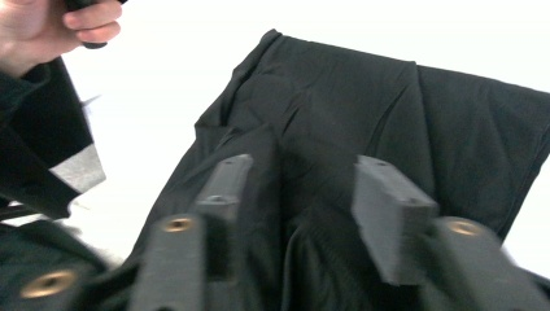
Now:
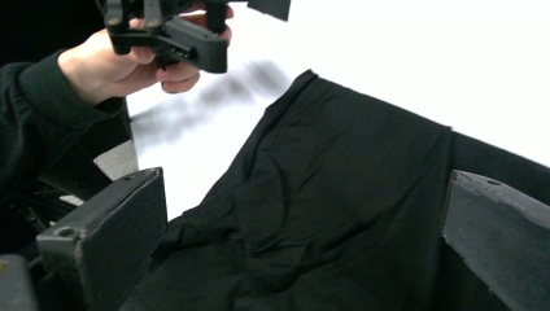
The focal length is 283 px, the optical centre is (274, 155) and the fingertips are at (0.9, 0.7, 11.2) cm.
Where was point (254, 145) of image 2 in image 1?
[230, 96]
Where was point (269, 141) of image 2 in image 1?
[245, 91]
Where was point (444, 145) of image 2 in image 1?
[409, 75]
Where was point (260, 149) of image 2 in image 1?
[236, 100]
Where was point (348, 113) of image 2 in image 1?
[317, 61]
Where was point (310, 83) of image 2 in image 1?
[276, 40]
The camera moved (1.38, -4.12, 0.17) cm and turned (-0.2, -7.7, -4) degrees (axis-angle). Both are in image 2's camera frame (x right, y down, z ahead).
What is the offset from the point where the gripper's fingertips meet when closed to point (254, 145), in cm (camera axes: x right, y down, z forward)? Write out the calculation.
In image 1: (230, 96)
Lens distortion: small
Corrected for the turn = (230, 96) rotated by (0.2, 7.7, 4) degrees = (273, 94)
Parallax in y = 94 - 145 = -51 px
Pixels from centre = 94 - 155 = -61 px
Depth = (focal length * move down - pixels from centre * move ahead) / parallax = (283 * (-4.12) - (-61) * 0.17) / (-51) = (-1165.96 - (-10.37)) / (-51) = -1155.59 / (-51) = 22.7 cm
Right of the camera = (x - centre x) * depth / focal length = (254 - 274) * 22.7 / 283 = -1.6 cm
Down from the camera = (y - centre y) * depth / focal length = (145 - 155) * 22.7 / 283 = -0.8 cm
Offset = (right, down, depth) - fingertips = (-1.6, -0.8, 22.7) - (0.9, 0.7, 11.2) = (-2.5, -1.5, 11.5) cm
Between the fingers? no
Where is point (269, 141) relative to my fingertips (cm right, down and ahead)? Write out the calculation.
In image 1: (245, 91)
Lens distortion: small
Corrected for the turn = (245, 91) rotated by (0.2, 7.7, 4) degrees = (288, 90)
Parallax in y = 90 - 141 = -51 px
Pixels from centre = 90 - 155 = -65 px
Depth = (focal length * move down - pixels from centre * move ahead) / parallax = (283 * (-4.12) - (-65) * 0.17) / (-51) = (-1165.96 - (-11.05)) / (-51) = -1154.91 / (-51) = 22.6 cm
Right of the camera = (x - centre x) * depth / focal length = (269 - 274) * 22.6 / 283 = -0.4 cm
Down from the camera = (y - centre y) * depth / focal length = (141 - 155) * 22.6 / 283 = -1.1 cm
Offset = (right, down, depth) - fingertips = (-0.4, -1.1, 22.6) - (0.9, 0.7, 11.2) = (-1.3, -1.8, 11.4) cm
Between the fingers? no
